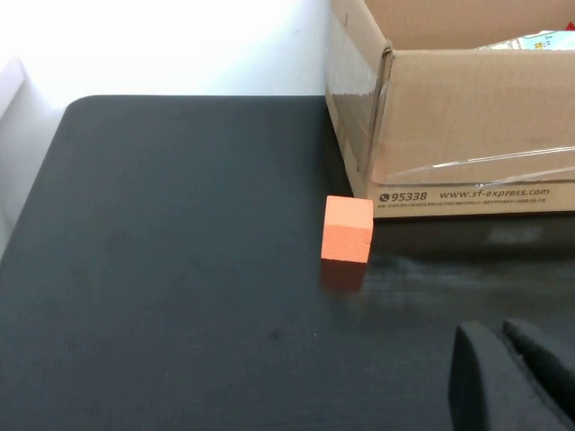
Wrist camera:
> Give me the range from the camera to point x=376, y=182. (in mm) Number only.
434
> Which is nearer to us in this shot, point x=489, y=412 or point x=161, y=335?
point x=489, y=412
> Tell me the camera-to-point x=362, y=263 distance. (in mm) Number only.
426
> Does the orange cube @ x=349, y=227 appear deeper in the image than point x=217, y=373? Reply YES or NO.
YES
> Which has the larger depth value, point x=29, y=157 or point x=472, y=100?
point x=29, y=157
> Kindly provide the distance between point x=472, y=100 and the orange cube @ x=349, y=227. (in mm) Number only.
125
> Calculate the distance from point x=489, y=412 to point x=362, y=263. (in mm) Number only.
351
